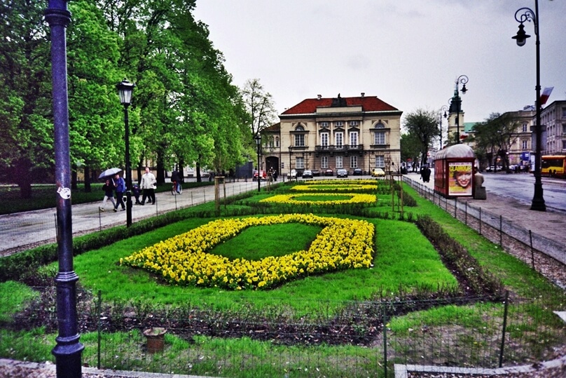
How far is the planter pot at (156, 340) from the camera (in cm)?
519.1
